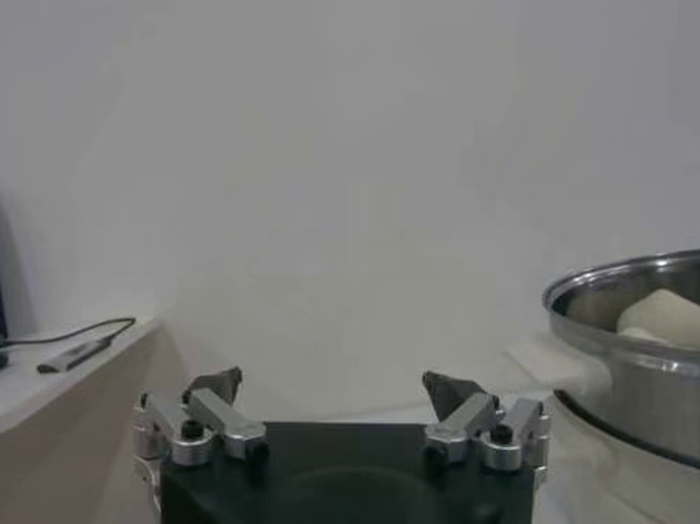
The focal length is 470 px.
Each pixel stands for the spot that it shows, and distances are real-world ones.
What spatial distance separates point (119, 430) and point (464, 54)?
76.3 centimetres

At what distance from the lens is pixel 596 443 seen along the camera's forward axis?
33.6 cm

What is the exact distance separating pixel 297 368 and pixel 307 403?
0.188 ft

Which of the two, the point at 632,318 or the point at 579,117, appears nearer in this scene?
the point at 632,318

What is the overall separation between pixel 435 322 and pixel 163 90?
517 mm

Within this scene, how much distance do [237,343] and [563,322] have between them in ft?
1.566

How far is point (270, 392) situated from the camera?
70.5 cm

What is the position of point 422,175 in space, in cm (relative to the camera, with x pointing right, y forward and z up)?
(10.0, 66.9, 12.0)

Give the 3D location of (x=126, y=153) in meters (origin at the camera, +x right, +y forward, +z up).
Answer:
(-0.331, 0.672, 0.161)

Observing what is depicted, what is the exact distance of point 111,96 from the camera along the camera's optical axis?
66.4 centimetres

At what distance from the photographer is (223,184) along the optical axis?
0.674m

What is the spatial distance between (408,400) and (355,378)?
3.33 inches

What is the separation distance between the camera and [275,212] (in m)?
0.677

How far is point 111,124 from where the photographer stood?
0.668 meters

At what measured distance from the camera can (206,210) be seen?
678 millimetres

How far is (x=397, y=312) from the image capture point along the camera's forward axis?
0.689 meters

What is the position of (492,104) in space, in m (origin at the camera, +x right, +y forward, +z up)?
(0.193, 0.660, 0.214)

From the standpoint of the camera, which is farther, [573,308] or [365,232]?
[365,232]

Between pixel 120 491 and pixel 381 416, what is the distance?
44.8cm

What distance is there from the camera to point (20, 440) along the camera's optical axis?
72.8 cm

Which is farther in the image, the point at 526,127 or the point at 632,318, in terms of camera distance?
the point at 526,127
